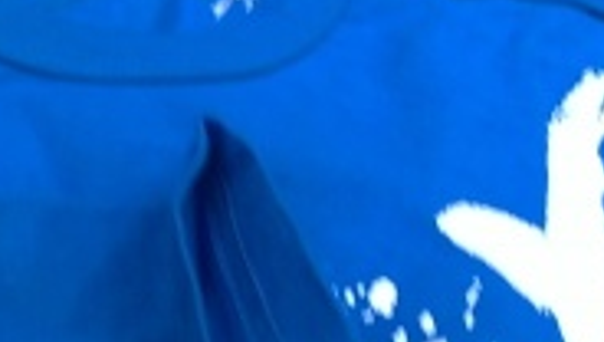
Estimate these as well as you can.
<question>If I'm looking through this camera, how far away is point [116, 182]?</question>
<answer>0.157 metres</answer>
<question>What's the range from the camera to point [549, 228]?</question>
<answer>0.185 metres</answer>
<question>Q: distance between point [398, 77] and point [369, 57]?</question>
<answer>0.010 metres</answer>
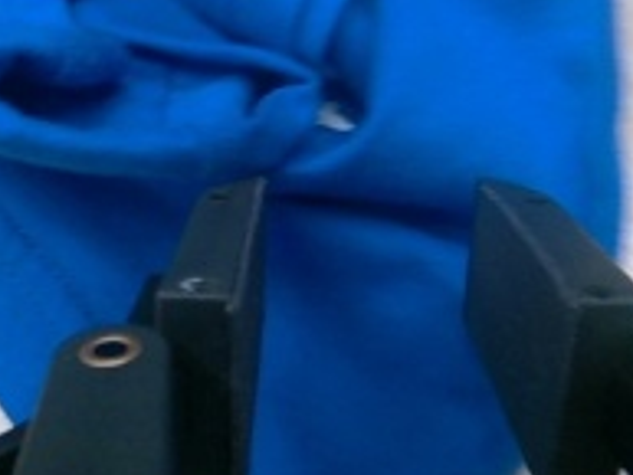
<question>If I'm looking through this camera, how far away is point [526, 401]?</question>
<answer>0.081 metres</answer>
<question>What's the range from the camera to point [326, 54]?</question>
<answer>0.136 metres</answer>
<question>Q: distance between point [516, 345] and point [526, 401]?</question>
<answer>0.006 metres</answer>
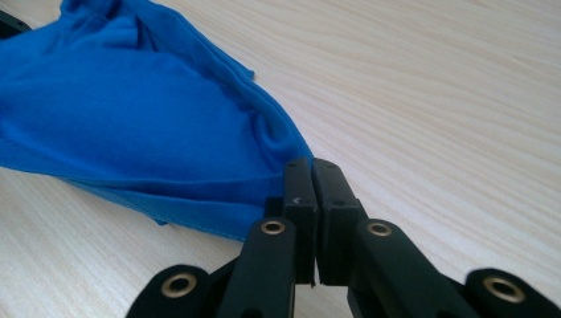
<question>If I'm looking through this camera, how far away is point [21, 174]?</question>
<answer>0.168 metres</answer>
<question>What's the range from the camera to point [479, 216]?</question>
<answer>0.155 metres</answer>
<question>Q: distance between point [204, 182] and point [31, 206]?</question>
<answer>0.095 metres</answer>
